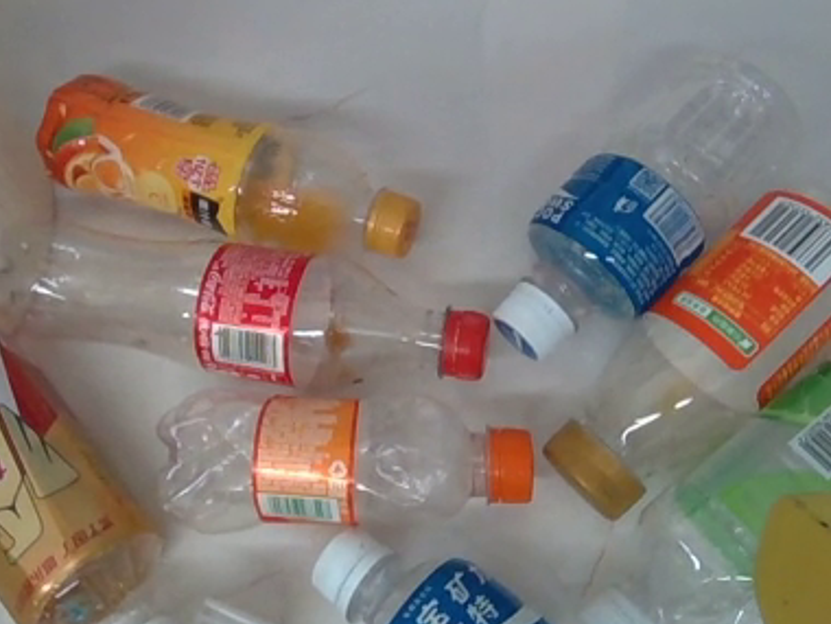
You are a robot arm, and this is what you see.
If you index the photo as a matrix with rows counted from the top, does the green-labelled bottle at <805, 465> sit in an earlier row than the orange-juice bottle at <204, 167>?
no
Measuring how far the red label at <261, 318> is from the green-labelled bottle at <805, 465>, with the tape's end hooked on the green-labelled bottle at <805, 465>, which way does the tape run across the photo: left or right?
left
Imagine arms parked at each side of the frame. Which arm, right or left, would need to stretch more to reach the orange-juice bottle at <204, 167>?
right
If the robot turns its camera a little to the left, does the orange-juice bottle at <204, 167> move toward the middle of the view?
yes
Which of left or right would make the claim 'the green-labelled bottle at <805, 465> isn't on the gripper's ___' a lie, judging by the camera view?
right
